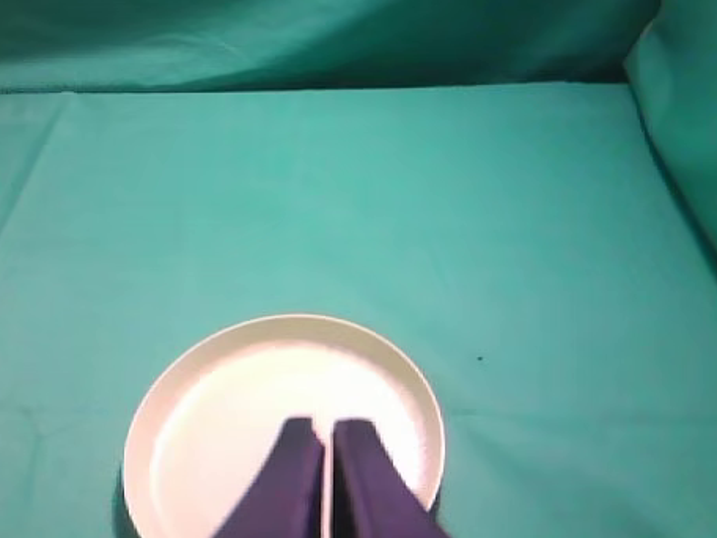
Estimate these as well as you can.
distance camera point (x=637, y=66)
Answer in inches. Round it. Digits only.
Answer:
26
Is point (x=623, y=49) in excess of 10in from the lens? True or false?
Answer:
True
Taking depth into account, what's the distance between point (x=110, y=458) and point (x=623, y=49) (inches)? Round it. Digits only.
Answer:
21
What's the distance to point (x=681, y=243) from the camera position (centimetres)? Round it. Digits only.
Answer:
56
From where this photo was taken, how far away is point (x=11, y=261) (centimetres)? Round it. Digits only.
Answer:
58
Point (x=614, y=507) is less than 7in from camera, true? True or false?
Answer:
False
